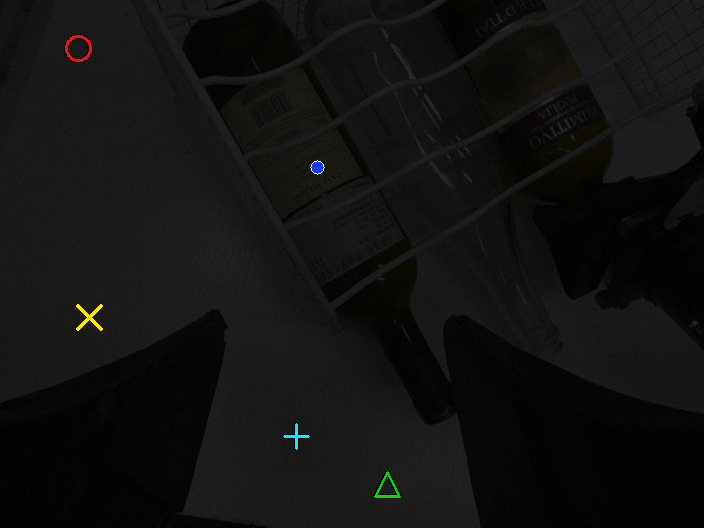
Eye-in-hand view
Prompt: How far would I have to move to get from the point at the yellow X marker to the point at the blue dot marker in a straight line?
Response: 19.3 cm.

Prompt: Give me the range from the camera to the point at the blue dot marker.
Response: 25.1 cm.

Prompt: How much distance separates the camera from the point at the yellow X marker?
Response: 29.8 cm.

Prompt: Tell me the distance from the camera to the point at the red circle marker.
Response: 31.2 cm.

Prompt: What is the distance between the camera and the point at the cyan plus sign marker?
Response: 31.6 cm.

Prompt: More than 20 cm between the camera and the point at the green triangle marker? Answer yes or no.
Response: Yes.

